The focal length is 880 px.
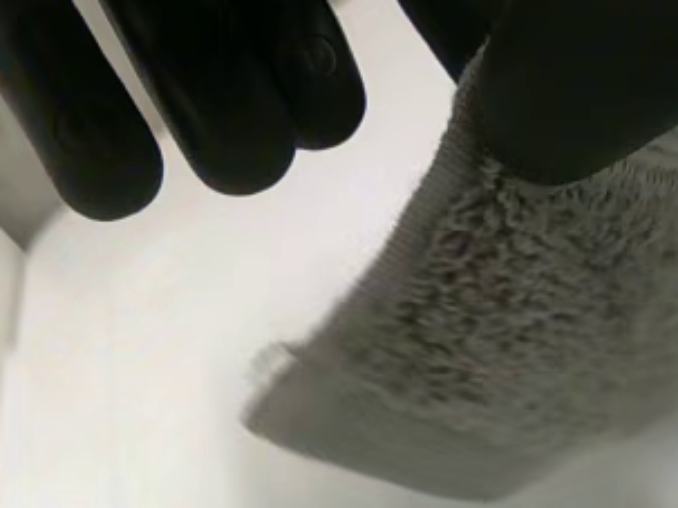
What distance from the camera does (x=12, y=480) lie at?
1.315ft

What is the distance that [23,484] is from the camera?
1.289 ft

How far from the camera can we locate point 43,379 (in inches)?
18.16

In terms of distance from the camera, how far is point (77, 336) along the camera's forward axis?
47.7 centimetres

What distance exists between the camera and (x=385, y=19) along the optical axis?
1.844 feet

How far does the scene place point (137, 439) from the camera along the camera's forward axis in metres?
0.370

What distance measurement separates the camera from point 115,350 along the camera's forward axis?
0.442 m

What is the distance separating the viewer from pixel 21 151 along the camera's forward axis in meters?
0.625

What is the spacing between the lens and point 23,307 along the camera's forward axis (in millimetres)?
556
